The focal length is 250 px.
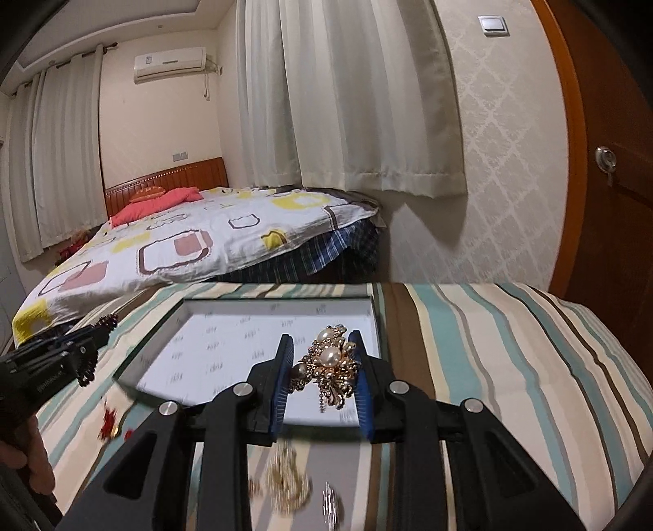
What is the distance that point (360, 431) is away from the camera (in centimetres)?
18.8

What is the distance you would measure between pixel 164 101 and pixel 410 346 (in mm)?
3115

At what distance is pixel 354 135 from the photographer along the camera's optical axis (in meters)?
0.823

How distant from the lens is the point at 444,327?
32.1cm

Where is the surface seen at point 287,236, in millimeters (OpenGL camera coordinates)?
(-104, 145, -825)

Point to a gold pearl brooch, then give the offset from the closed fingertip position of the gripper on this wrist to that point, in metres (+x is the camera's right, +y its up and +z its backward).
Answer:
(330, 367), offset (0.004, -0.003, 0.020)

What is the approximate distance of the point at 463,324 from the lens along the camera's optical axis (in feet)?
1.045

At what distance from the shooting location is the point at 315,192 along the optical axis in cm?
117.8

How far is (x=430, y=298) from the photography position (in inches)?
16.14

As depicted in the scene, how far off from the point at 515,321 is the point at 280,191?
1385mm

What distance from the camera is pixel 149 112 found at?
177.3 centimetres

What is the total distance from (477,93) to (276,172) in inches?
43.56

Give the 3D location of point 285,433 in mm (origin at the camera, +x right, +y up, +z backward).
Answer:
(-31, -144, -203)

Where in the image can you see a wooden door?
(612, 163)

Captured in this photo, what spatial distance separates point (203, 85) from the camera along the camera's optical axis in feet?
6.526

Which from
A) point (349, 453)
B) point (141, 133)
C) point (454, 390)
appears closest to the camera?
point (349, 453)

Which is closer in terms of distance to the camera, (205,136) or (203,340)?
(203,340)

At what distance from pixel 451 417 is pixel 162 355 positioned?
15.27 inches

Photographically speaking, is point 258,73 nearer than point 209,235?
No
